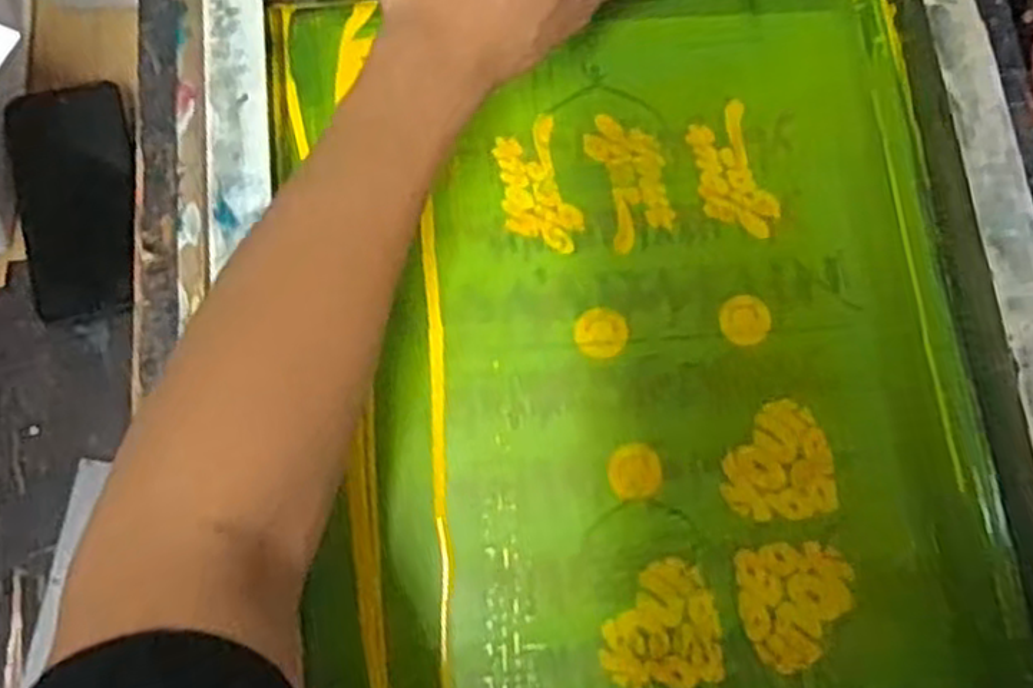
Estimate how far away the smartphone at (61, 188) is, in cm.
65.1
